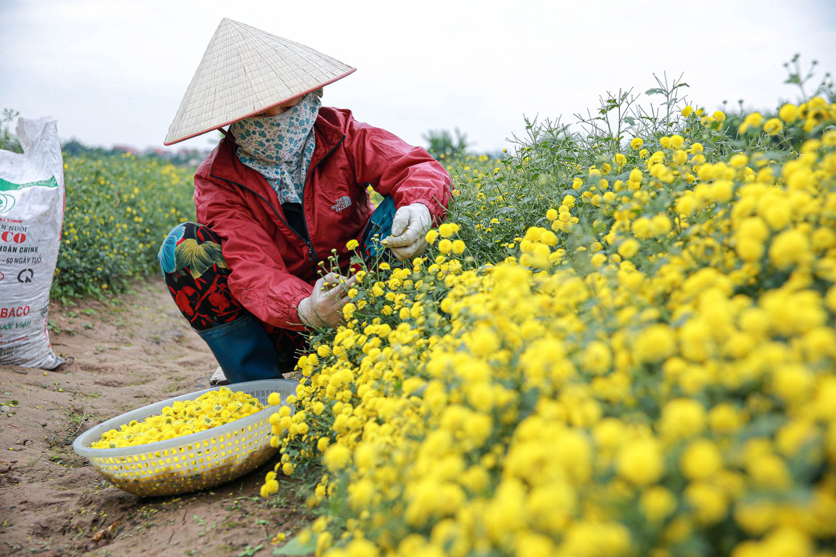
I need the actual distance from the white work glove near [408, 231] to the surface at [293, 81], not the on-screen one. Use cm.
Approximately 45.9 centimeters.
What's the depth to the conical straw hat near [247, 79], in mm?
Approximately 1671 millimeters.
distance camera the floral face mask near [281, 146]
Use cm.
Approximately 173.8 centimeters.
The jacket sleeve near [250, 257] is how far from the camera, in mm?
Approximately 1746 millimeters.
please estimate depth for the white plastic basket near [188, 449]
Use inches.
Approximately 57.6 inches.
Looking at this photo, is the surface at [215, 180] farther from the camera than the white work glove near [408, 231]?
Yes.
